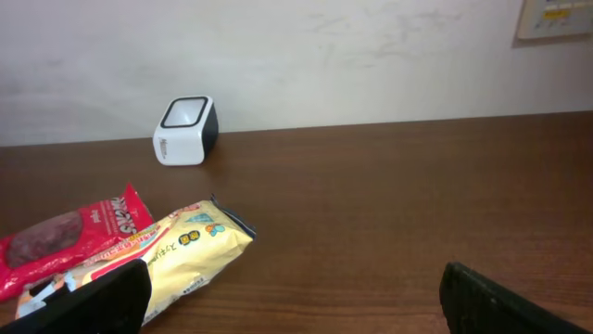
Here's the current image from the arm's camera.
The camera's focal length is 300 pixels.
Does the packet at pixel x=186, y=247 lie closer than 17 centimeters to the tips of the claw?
no
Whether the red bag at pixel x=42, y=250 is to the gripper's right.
no
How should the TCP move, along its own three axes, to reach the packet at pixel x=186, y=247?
4.2 inches to the left / 4.9 inches down / 6.4 inches forward
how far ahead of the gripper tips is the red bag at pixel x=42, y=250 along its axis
7.6 inches
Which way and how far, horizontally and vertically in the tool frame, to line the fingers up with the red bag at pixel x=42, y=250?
11.3 inches to the left / 6.2 inches down
